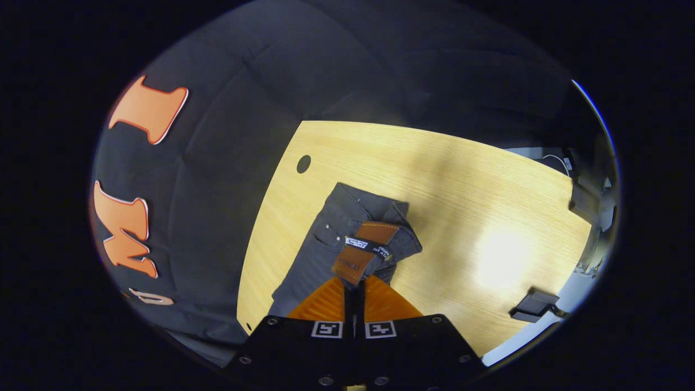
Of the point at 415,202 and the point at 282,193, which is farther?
the point at 282,193

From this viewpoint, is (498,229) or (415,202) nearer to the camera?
(498,229)

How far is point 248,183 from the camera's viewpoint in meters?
0.49

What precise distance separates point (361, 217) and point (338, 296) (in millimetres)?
201

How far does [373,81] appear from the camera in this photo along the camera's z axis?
19.91 inches

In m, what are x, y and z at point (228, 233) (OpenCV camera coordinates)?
(-0.395, 0.139, 0.483)

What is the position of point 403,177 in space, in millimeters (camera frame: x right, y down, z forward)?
(92, -35, 281)

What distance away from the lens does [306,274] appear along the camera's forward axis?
0.33 meters

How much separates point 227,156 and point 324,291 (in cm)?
47.3

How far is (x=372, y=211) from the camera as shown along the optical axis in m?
0.29

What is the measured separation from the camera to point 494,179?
7.55 inches

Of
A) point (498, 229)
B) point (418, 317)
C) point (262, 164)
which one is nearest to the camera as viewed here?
point (418, 317)

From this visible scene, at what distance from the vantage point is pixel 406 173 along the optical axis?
279mm

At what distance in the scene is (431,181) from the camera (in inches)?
9.84

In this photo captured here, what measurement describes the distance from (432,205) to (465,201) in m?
0.05

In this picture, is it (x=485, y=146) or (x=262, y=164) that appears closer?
(x=485, y=146)

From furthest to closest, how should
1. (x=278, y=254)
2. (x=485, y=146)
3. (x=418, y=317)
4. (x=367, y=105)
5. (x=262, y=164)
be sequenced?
(x=367, y=105) → (x=262, y=164) → (x=278, y=254) → (x=485, y=146) → (x=418, y=317)

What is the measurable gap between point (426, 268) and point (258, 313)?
1.893 ft

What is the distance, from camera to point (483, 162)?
20.7 centimetres

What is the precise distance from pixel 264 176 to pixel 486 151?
579 mm

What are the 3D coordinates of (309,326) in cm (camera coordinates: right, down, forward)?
(-1.9, 7.0, 6.1)

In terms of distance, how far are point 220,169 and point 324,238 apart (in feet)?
1.18

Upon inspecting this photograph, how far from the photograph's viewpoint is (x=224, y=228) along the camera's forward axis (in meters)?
0.46
